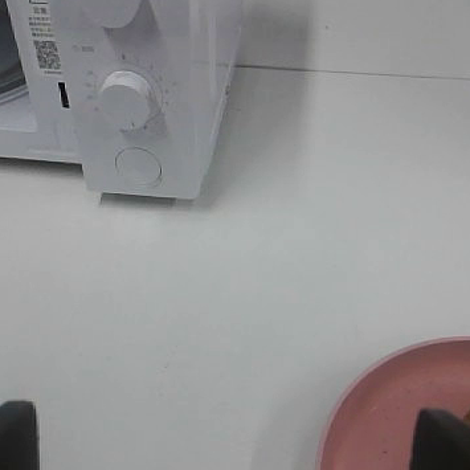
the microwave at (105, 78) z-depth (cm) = 46
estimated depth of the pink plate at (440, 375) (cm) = 40
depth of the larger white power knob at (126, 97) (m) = 0.45
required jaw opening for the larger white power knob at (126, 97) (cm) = 4
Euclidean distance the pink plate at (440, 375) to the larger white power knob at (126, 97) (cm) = 27
